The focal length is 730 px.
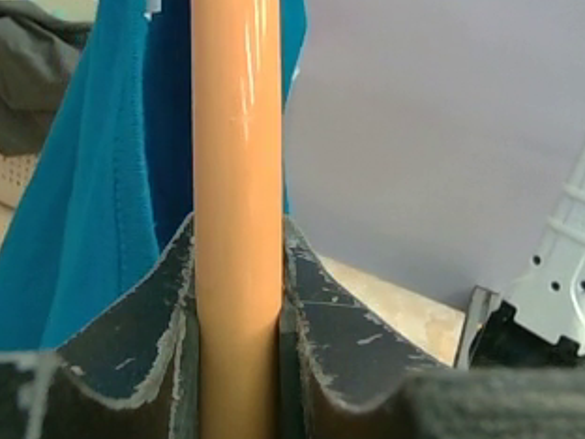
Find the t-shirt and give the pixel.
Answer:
(100,196)

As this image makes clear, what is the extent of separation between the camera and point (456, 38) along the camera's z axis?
0.818 metres

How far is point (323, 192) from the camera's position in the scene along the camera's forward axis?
0.927m

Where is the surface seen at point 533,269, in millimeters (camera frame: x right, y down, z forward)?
(168, 33, 532)

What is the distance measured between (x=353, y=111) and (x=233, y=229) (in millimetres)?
802

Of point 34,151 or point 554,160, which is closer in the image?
point 34,151

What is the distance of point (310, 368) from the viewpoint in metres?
0.079

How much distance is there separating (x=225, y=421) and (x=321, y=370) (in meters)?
0.024

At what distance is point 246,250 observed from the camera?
9.3cm

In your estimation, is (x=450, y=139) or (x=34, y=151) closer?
(x=34, y=151)

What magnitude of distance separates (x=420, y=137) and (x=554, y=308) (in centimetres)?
38.1

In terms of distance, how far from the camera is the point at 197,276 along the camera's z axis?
0.103 m

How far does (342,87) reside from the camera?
0.873 metres

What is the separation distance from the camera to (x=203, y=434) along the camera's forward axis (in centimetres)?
9.8

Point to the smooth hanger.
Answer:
(239, 62)

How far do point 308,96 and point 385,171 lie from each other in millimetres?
130

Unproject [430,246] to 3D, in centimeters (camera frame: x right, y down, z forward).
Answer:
(16.6, 3.1, 91.3)

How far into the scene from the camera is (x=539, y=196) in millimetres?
856

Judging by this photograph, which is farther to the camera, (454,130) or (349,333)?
(454,130)
